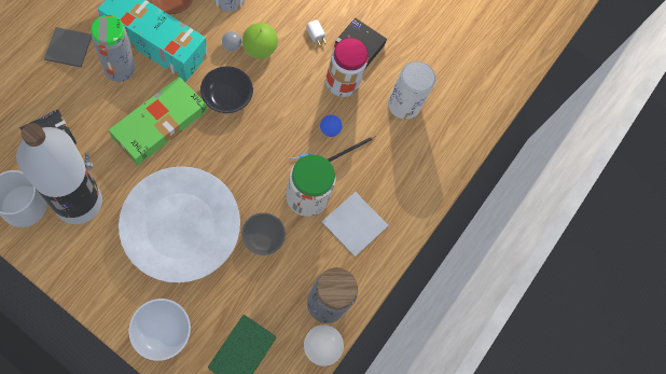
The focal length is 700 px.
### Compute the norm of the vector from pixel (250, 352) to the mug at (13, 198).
0.51 metres

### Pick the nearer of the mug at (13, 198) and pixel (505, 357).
the mug at (13, 198)

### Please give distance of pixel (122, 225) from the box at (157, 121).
0.21 metres

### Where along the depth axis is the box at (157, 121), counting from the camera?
1.29 metres

